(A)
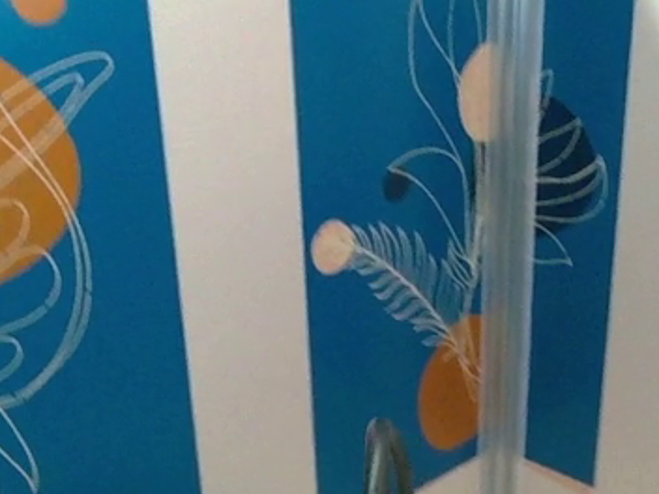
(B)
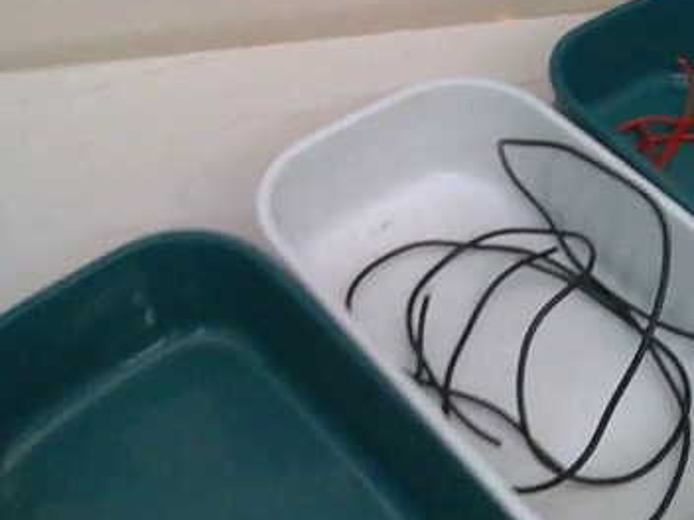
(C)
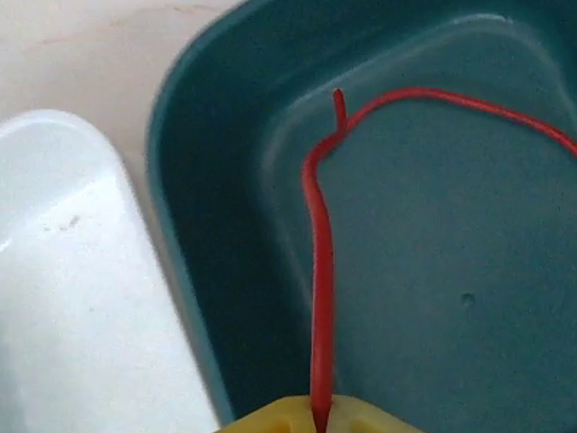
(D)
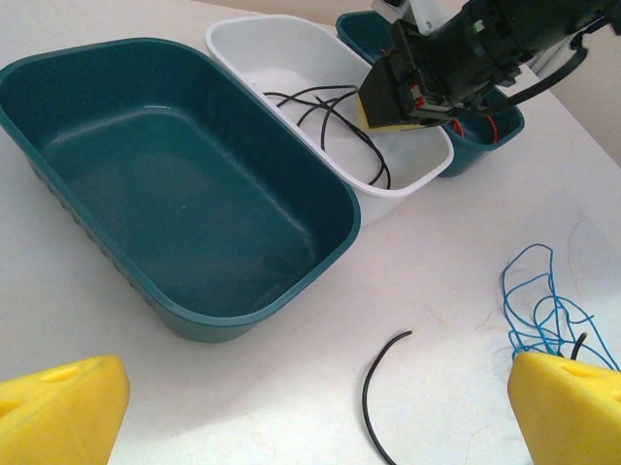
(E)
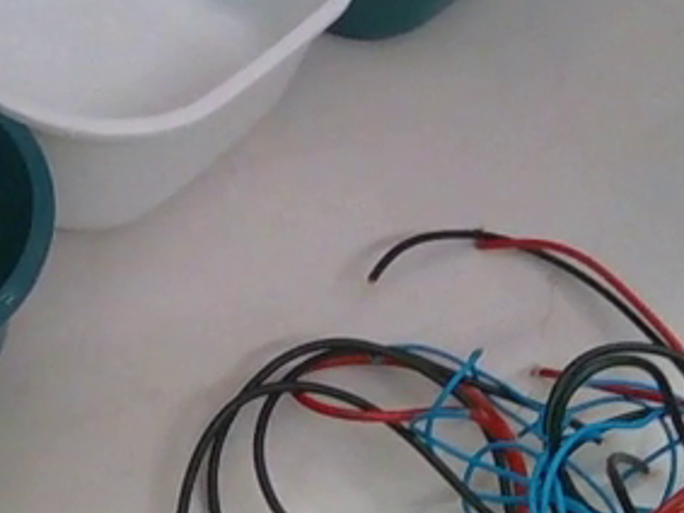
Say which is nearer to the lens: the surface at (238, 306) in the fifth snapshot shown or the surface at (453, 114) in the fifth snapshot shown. surface at (238, 306) in the fifth snapshot shown
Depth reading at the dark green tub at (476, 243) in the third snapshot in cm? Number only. 22.0
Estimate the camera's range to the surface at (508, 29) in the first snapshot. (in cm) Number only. 77.7
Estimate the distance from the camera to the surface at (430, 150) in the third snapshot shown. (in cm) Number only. 22.9
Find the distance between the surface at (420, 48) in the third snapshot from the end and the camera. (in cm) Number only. 23.0
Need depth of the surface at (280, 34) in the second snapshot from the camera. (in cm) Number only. 53.3
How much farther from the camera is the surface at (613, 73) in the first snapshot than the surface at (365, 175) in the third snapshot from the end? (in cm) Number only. 47.9
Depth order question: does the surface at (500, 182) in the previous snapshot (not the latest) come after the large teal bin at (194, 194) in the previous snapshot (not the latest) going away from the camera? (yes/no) Yes
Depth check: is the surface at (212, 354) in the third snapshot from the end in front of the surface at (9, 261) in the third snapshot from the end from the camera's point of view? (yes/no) Yes
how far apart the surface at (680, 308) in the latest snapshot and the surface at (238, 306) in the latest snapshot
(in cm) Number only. 17.4
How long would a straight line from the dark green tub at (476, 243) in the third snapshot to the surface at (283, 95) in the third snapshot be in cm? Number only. 10.0
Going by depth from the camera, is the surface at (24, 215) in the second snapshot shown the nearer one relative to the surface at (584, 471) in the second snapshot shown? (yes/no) No
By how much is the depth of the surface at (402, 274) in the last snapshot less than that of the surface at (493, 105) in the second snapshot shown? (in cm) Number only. 6.3
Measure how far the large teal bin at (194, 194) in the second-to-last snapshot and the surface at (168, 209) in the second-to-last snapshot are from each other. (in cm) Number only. 2.6
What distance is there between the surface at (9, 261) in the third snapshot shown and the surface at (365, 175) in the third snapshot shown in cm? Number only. 20.1
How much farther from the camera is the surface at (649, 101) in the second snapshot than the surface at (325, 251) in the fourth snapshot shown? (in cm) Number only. 17.3
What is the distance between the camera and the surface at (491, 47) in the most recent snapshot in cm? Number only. 43.6
